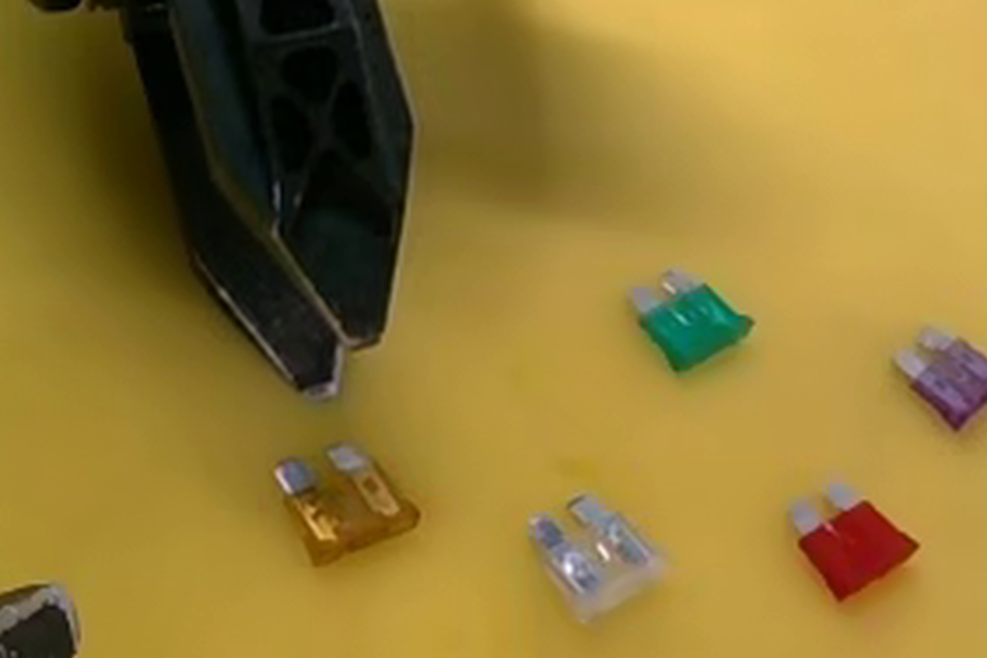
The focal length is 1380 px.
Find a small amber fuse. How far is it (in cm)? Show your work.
Position in the image: (348, 509)
Edge pixels: (294, 516), (385, 479)
Apparent span = sqrt((385 - 294)^2 + (516 - 479)^2) = 98 px
True span ≈ 1.6 cm
Distance from the camera = focal length * true span / apparent span = 1380 * 1.6 / 98 = 22.5 cm
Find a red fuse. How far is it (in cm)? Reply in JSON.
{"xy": [855, 547], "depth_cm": 23.1}
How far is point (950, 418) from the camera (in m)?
0.255
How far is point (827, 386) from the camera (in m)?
0.262
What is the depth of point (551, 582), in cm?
22.4
